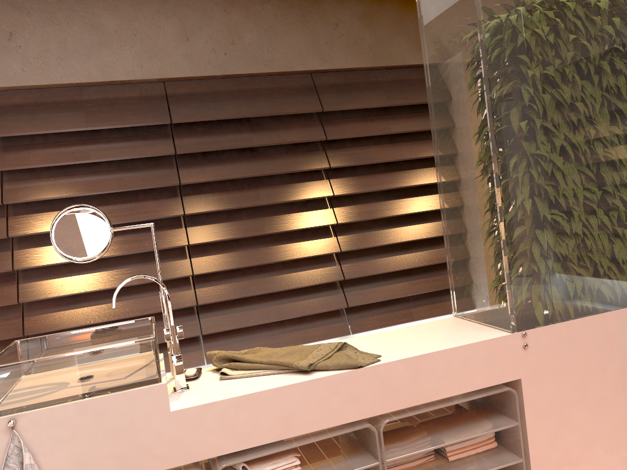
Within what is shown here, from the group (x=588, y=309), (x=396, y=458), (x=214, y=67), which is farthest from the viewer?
(x=214, y=67)

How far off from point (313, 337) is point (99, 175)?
5.54ft

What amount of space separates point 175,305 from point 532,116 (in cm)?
237

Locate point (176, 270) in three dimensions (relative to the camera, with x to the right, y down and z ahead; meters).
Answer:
(-0.85, 0.22, 3.36)

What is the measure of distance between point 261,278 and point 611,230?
219 centimetres

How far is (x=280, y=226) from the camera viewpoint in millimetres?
3536

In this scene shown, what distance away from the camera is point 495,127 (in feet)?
5.62

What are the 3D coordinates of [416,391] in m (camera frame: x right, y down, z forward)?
(0.31, 0.47, 1.65)

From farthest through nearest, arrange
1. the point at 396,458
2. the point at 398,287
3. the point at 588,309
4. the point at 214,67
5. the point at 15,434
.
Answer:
the point at 398,287 → the point at 214,67 → the point at 588,309 → the point at 396,458 → the point at 15,434

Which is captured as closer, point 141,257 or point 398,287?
point 141,257

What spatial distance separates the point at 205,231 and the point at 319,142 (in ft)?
3.21

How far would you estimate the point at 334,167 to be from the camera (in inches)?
143

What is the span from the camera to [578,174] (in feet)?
5.93

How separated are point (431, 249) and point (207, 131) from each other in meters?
1.76

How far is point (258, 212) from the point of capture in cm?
356

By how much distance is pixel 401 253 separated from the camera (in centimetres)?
384

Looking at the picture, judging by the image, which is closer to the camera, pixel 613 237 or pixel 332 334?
pixel 613 237

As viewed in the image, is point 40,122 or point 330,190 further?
point 330,190

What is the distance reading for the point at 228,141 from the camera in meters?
3.44

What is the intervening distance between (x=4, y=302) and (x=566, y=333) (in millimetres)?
2878

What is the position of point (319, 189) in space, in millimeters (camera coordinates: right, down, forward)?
(43, -304, 3624)

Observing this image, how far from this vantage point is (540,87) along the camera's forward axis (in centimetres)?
176

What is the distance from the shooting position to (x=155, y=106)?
3.34m
